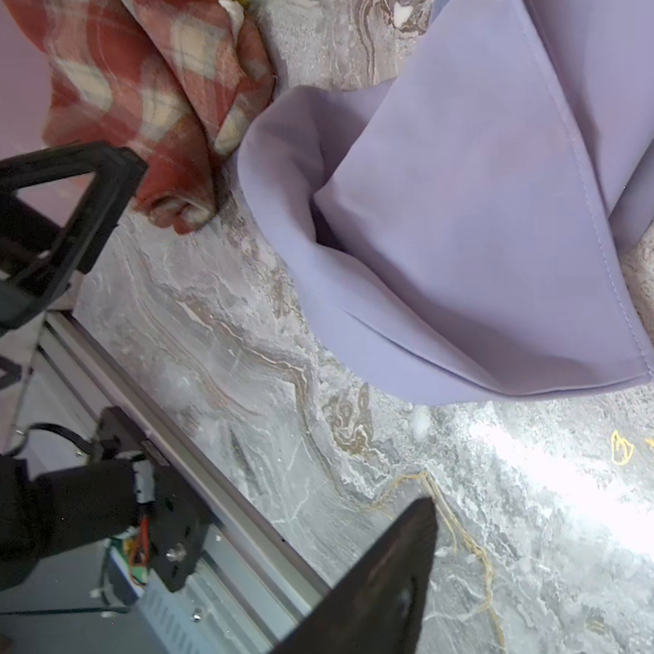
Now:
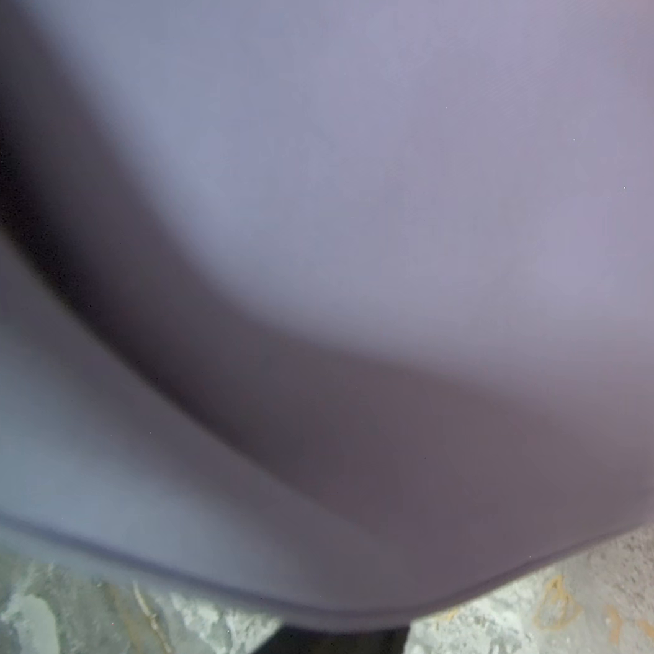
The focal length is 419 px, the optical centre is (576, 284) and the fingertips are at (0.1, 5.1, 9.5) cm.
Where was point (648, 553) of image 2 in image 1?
out of view
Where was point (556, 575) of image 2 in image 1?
[614, 431]
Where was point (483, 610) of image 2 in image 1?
[587, 465]
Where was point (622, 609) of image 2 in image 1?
out of view
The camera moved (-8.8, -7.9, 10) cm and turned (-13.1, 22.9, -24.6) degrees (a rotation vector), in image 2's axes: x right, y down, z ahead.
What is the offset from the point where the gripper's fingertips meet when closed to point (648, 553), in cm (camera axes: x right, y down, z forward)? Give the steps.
Match in image 1: out of view, so can't triangulate
Depth ≈ 13.1 cm
Right of the camera ≈ 2.2 cm
Down from the camera ≈ 7.9 cm
Offset = (right, down, depth) - fingertips = (2.2, 7.9, 13.1) - (0.1, 5.1, 9.5) = (2.1, 2.8, 3.6) cm
Is that point where the fingertips would close? no
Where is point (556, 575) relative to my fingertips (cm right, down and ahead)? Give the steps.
Match in image 1: (614, 431)
Lens distortion: small
Without the rotation = (614, 431) rotated by (13.1, -22.9, 24.6) degrees = (402, 304)
Parallax in y = 304 - 575 = -271 px
Pixels from centre = 304 - 284 = 20 px
Depth = (focal length · move down - pixels from centre · move ahead) / parallax = (419 · (-7.9) - 20 · 10) / (-271) = (-3310.1 - 200) / (-271) = -3510.1 / (-271) = 13.0 cm
Right of the camera ≈ -0.6 cm
Down from the camera ≈ 8.5 cm
Offset = (right, down, depth) - fingertips = (-0.6, 8.5, 13.0) - (0.1, 5.1, 9.5) = (-0.7, 3.4, 3.5) cm
Is that point where the fingertips would close? no
